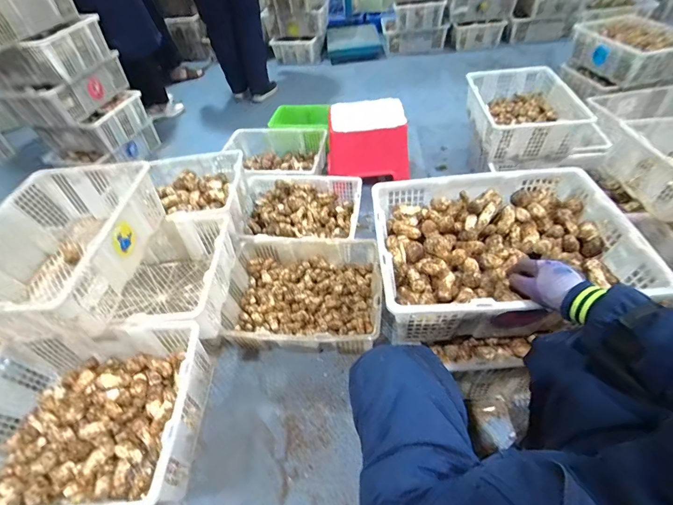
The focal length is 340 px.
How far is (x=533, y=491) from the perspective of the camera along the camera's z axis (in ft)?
0.799

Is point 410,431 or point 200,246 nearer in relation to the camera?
point 410,431

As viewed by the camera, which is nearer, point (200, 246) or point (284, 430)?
point (284, 430)

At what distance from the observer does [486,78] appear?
1469 millimetres

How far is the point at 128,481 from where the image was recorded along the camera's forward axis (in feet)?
2.218

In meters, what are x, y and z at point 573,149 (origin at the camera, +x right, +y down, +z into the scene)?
(0.871, -0.377, 1.233)

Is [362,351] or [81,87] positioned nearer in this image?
[362,351]

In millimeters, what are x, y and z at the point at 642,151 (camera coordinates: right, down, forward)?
(960, -316, 1053)

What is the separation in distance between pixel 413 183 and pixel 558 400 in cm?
49.3

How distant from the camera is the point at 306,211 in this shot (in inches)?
49.15

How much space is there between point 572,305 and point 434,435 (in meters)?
0.274

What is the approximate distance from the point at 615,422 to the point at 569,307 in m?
0.156

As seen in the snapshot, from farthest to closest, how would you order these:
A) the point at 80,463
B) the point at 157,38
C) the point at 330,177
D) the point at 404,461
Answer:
the point at 157,38 → the point at 330,177 → the point at 80,463 → the point at 404,461

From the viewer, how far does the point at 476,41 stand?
7.747 ft

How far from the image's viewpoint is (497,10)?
2197mm

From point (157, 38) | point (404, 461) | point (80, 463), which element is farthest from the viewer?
point (157, 38)

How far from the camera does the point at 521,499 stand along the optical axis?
0.788 ft

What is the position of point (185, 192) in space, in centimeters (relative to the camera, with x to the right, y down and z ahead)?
(-52.8, -21.0, 117.5)

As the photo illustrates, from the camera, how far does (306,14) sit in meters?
2.189

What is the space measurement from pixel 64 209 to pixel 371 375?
100.3cm

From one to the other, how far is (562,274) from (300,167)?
1.189 m

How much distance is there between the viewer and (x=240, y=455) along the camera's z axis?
2.798 feet

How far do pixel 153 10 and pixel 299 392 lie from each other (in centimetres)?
232.0
